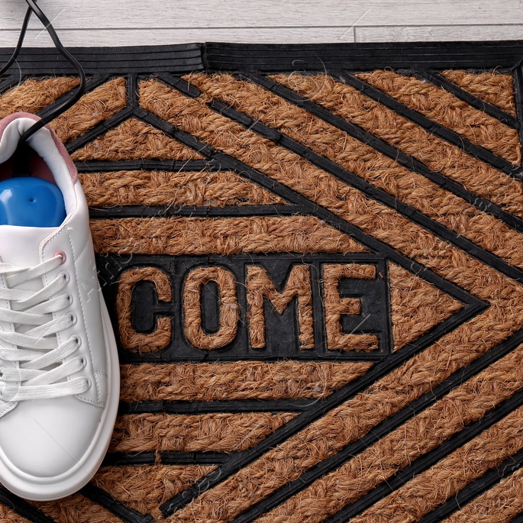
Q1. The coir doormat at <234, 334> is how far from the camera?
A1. around 0.665 metres

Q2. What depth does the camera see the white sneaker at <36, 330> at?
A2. around 0.624 metres

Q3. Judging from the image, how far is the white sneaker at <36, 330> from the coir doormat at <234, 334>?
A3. around 0.145 metres

